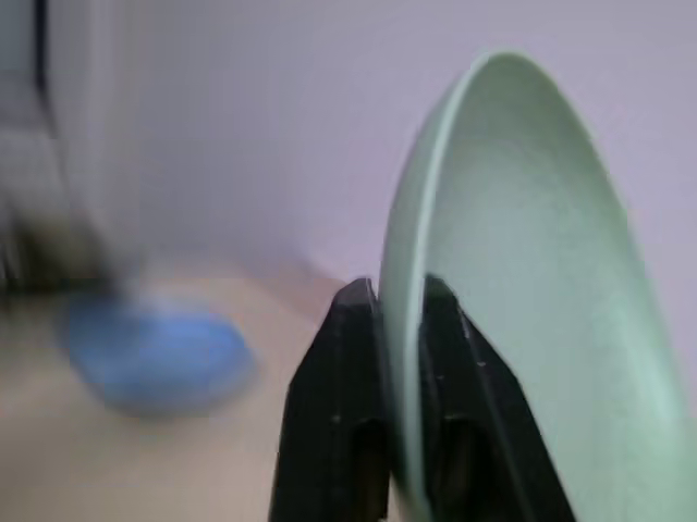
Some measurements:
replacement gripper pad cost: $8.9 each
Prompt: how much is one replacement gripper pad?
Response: $8.9

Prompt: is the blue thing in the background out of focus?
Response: Yes, it's blurry

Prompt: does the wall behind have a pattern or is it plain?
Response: Plain, no visible pattern

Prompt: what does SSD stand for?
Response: Solid-state drive

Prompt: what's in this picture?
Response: A black gripper holds a pale green plate or shallow dish by its edge, with a blurry blue object on a beige surface behind it.

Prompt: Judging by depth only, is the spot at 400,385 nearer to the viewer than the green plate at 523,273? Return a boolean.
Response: True

